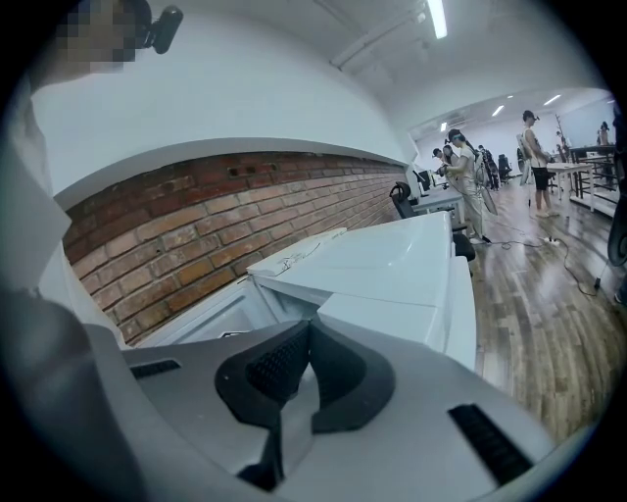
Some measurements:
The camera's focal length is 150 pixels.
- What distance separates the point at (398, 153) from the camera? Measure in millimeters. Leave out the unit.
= 1904
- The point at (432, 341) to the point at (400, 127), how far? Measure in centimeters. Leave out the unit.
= 359.1
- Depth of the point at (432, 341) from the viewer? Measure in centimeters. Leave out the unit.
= 6.2
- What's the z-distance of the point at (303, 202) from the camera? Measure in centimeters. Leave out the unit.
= 73.0
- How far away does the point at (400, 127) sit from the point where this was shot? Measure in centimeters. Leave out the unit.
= 216.7
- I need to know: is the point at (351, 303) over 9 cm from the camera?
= yes
